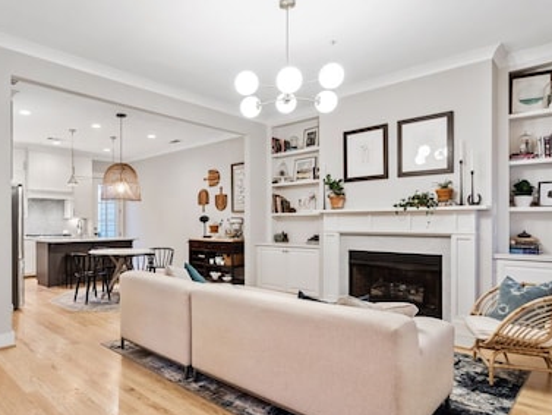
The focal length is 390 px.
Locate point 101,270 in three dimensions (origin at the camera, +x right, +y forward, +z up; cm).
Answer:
(-300, 627, -107)

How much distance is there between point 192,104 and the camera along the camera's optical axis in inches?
209

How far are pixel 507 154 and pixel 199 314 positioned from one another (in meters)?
3.64

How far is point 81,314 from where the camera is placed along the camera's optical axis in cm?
464

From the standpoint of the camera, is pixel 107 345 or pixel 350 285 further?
pixel 350 285

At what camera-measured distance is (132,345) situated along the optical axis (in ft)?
11.6

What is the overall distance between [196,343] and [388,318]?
145 cm

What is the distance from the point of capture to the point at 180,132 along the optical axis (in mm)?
7271

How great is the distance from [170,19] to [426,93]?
296 centimetres

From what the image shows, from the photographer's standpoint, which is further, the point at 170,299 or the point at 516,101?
the point at 516,101

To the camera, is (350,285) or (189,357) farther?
(350,285)

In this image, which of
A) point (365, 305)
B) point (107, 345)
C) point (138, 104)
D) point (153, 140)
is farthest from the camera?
point (153, 140)

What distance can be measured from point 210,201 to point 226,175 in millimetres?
658

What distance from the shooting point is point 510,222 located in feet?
15.1

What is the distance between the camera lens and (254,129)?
633 cm

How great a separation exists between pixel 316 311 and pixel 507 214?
10.6 feet

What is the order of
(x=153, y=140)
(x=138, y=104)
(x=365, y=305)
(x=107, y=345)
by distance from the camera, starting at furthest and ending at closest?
(x=153, y=140)
(x=138, y=104)
(x=107, y=345)
(x=365, y=305)

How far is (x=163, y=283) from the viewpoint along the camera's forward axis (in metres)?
3.05

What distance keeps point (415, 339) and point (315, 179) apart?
4125 millimetres

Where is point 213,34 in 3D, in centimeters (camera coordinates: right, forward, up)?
(-62, 373, 158)

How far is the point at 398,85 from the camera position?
200 inches

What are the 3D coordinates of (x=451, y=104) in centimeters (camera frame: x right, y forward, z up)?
(182, 471, 107)

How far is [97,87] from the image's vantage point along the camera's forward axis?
4123 millimetres
